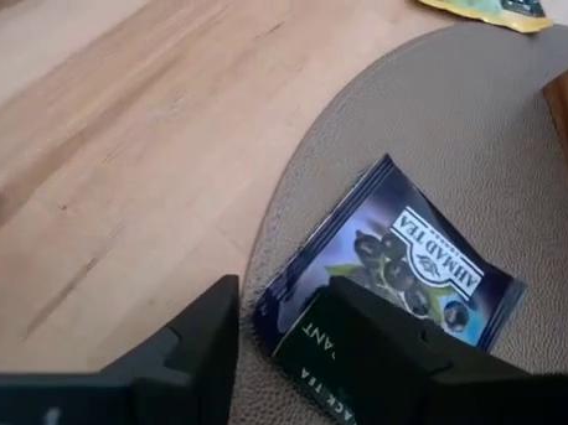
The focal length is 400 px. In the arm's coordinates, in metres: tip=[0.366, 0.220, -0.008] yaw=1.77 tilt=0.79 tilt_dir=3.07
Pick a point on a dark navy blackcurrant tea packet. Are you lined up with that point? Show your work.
Dark navy blackcurrant tea packet: at (387, 243)
Spot straight below the gripper: (286, 296)
Gap right in the image ≈ 0.026 m
Gap up in the image ≈ 0.014 m
Image right, in the arm's axes = (cos(yaw), sin(yaw)) = (cos(1.77), sin(1.77)) = (-0.198, 0.980)
Image up, in the arm's axes = (-sin(yaw), cos(yaw)) = (-0.980, -0.198)
Move = gap right × image right + gap up × image up = 0.026 × (-0.198, 0.980) + 0.014 × (-0.980, -0.198) = (-0.019, 0.023) m
Goal = tip + move = (0.366, 0.220) + (-0.019, 0.023) = (0.347, 0.243) m
Distance to move = √((-0.019)² + 0.023²) = 0.030 m
Lined up (within 0.02 m)? 0.030 ≥ 0.02, so no
